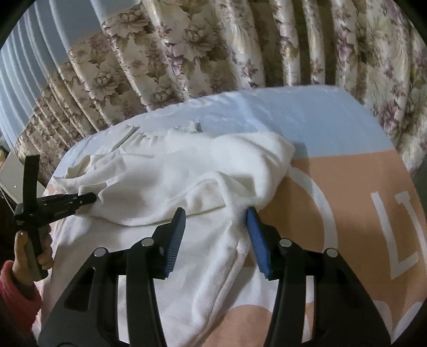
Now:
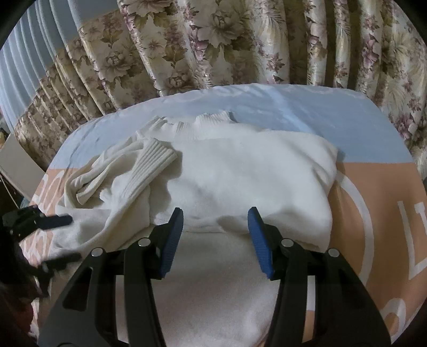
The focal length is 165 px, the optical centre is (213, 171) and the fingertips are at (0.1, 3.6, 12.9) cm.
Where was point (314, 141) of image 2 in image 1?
[267, 139]
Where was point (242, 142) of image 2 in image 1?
[203, 149]
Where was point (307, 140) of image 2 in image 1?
[260, 139]
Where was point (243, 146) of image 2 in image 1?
[204, 152]
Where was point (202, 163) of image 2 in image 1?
[171, 172]
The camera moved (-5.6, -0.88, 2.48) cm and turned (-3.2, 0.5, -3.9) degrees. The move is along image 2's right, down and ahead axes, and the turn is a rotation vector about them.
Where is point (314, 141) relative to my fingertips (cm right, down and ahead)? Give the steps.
In image 1: (267, 139)
Lens distortion: too large to triangulate
Depth: about 15.9 cm
Right of the camera: about 11.3 cm
Down from the camera: about -3.3 cm
From the fingertips = (right, down, depth) - fingertips = (11.3, -3.3, 15.9) - (0.1, 3.6, 12.9) = (11.2, -6.9, 3.0) cm
Between the fingers? no
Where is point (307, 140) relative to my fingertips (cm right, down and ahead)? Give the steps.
In image 1: (260, 139)
Lens distortion: too large to triangulate
Depth: about 16.2 cm
Right of the camera: about 10.5 cm
Down from the camera: about -3.4 cm
From the fingertips = (right, down, depth) - fingertips = (10.5, -3.4, 16.2) - (0.1, 3.6, 12.9) = (10.4, -7.0, 3.3) cm
Between the fingers? no
